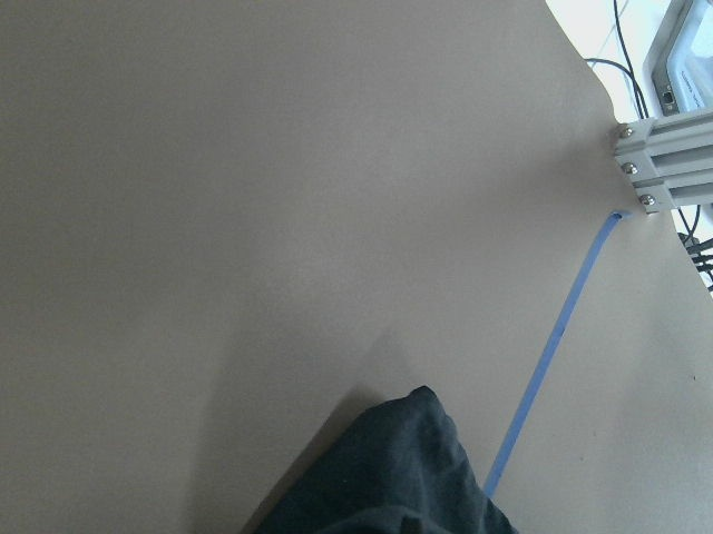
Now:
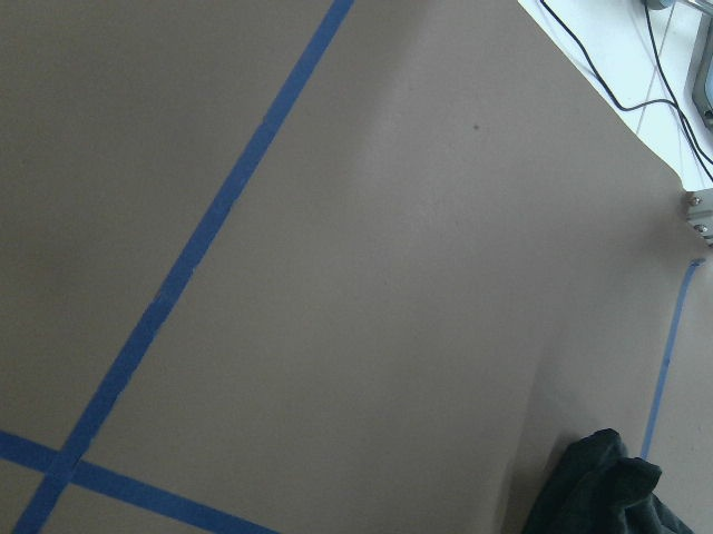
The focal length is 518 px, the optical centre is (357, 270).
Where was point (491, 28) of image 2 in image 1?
out of view
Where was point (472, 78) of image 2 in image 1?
out of view
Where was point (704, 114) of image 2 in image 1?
[663, 96]
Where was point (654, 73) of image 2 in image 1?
[611, 32]
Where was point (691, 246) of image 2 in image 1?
[615, 193]
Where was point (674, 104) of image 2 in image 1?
[629, 72]
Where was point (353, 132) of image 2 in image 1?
out of view
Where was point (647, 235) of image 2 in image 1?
[554, 155]
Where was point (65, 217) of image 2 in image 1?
out of view
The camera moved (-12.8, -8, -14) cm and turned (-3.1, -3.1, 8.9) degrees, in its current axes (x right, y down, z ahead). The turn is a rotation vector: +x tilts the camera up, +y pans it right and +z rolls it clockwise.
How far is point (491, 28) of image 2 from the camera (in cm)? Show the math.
Match in image 1: out of view, so can't triangulate
Estimated depth ≈ 37.5 cm
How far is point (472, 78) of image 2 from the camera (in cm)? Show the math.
Match in image 1: out of view, so can't triangulate
Estimated depth ≈ 36.1 cm
